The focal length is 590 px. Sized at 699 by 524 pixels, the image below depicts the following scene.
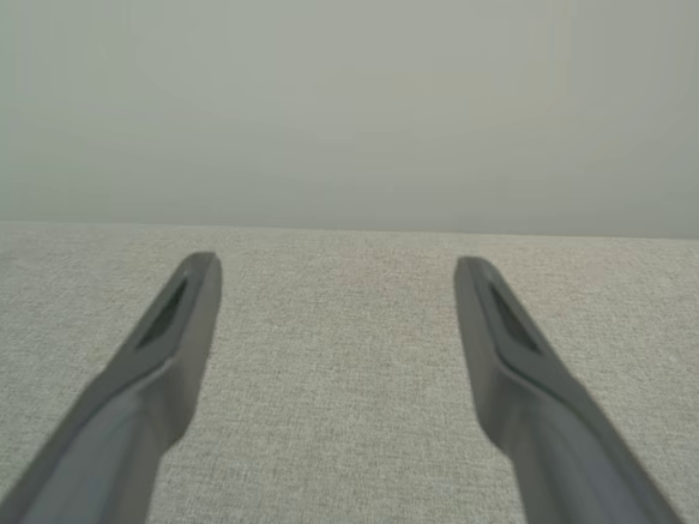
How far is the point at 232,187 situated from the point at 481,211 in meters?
0.294

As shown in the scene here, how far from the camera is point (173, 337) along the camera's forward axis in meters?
0.089

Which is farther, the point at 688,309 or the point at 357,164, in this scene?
the point at 357,164

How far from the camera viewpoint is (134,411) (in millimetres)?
78

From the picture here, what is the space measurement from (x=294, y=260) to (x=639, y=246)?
0.849ft

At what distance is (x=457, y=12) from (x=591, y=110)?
16.6 centimetres

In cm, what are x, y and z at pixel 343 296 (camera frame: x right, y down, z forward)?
(-0.5, 2.2, 38.1)

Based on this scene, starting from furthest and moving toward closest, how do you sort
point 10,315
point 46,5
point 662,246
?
point 46,5
point 662,246
point 10,315

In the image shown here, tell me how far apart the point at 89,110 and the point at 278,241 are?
38.0 cm

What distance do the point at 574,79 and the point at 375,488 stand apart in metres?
0.469

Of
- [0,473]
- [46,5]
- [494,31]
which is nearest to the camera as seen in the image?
[0,473]

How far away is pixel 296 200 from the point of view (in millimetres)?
698

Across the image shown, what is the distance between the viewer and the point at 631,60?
55.8cm

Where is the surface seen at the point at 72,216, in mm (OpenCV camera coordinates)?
(-376, -61, 775)

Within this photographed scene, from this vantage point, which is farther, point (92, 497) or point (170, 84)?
point (170, 84)

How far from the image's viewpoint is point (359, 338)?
340 millimetres

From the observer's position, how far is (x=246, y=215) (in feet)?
2.366

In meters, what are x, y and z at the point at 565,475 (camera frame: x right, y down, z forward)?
(0.025, 0.024, 0.071)

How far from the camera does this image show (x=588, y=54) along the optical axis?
56.1 centimetres

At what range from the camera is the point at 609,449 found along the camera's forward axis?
2.84 inches

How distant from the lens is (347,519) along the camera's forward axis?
24.4 centimetres

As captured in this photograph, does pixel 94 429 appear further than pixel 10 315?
No

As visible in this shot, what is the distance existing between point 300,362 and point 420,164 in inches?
14.82
